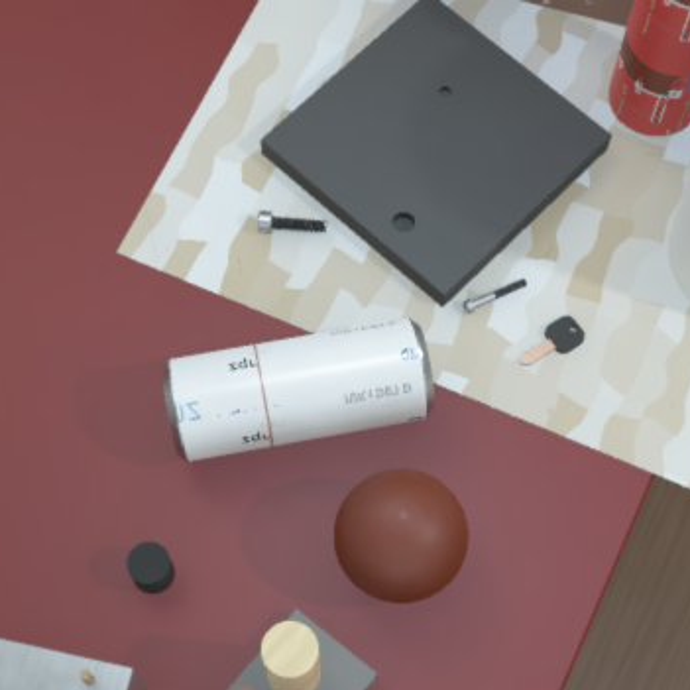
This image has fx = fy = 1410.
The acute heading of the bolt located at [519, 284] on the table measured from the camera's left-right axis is 26°.
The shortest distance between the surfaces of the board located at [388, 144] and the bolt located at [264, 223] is 8 mm.
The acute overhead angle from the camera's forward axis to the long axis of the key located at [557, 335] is 56°.
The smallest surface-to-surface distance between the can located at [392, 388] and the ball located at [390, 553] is 29 mm.
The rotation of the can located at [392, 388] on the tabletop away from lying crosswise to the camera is 11°.
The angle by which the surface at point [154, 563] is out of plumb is 90°.
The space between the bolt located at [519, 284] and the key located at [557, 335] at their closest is 26 mm.
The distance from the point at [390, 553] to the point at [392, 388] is 91 mm.
